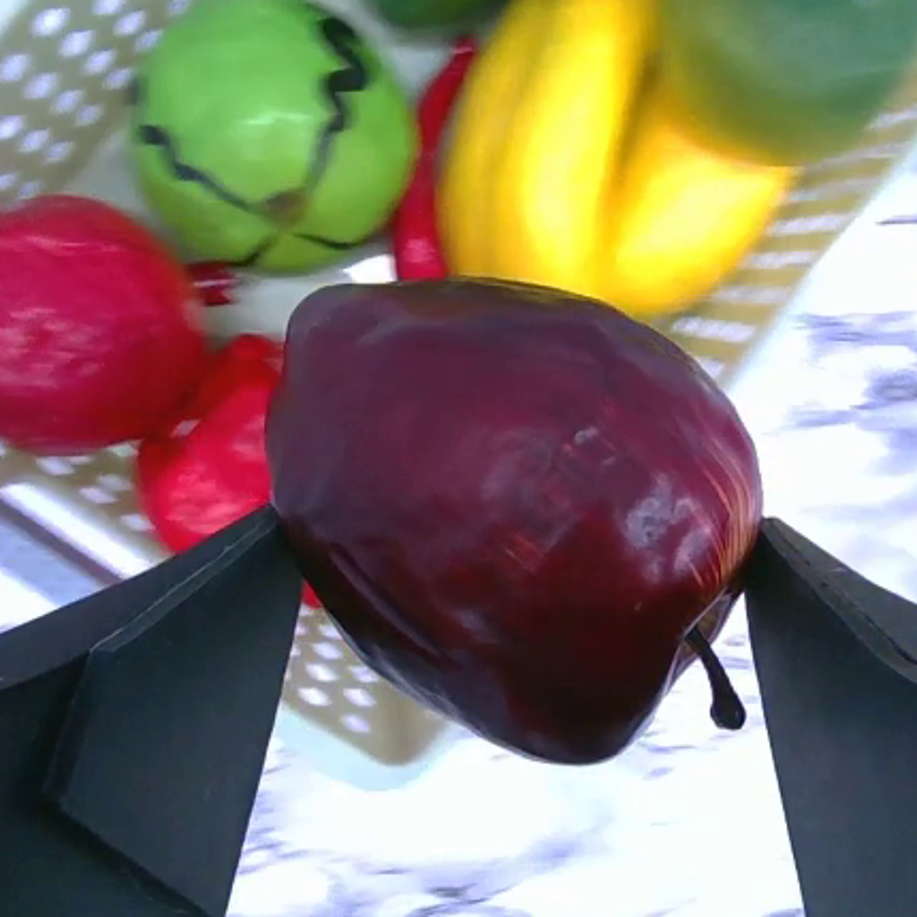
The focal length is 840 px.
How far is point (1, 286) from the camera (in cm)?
21.2
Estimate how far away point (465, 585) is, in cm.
10.8
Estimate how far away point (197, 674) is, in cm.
10.3
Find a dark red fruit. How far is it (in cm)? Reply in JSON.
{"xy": [506, 423], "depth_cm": 11.1}
